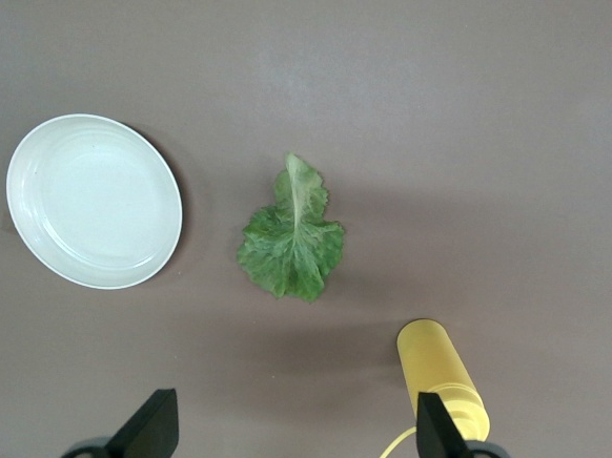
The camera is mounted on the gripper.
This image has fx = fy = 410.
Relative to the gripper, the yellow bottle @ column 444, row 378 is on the right.
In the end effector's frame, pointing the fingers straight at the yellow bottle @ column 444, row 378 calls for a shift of 120 millimeters to the right and 80 millimeters down.
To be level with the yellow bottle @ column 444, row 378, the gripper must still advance 204 millimeters.
